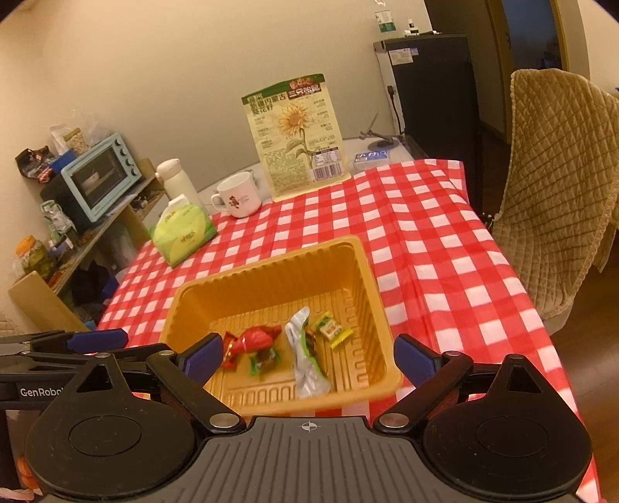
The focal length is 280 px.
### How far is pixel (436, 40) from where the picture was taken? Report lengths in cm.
Its depth is about 64.9cm.

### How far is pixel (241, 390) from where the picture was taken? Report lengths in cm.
Its depth is about 32.2cm.

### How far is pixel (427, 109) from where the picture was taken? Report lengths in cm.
Its depth is about 81.9cm.

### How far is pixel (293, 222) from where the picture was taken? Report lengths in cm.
Its depth is about 56.8cm.

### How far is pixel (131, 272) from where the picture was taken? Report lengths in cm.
Its depth is about 66.8cm.

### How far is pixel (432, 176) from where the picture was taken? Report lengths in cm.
Its depth is about 54.5cm.

